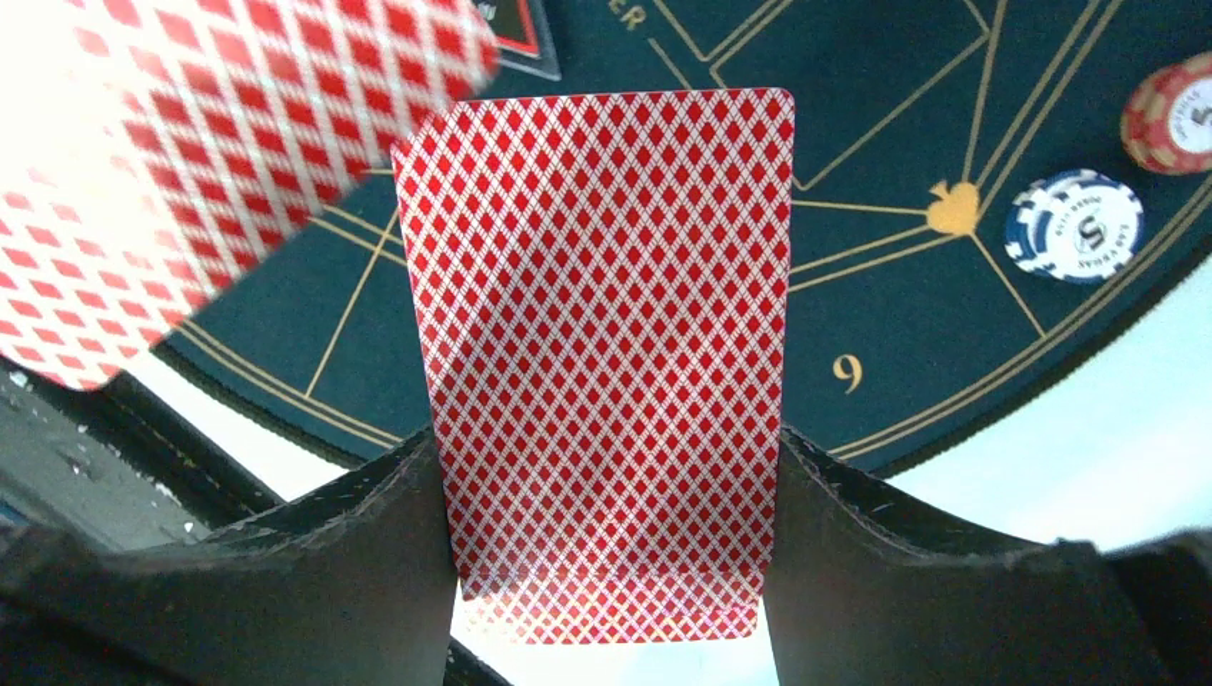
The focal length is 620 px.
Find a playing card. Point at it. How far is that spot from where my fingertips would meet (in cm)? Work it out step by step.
Where the fingertips would meet: at (608, 418), depth ≈ 14.9 cm
Playing card: at (595, 206), depth ≈ 9.7 cm
Ahead = object depth − fingertip depth = 9.7 − 14.9 = -5.2 cm
Right of the fingertips ≈ -0.2 cm
Down from the fingertips ≈ -3.9 cm
Total distance = √(ahead² + right² + down²) = √((-5.2)² + (-0.2)² + (-3.9)²) = 6.5 cm
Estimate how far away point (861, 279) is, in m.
0.255
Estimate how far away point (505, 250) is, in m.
0.100
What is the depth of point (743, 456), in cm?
11.1
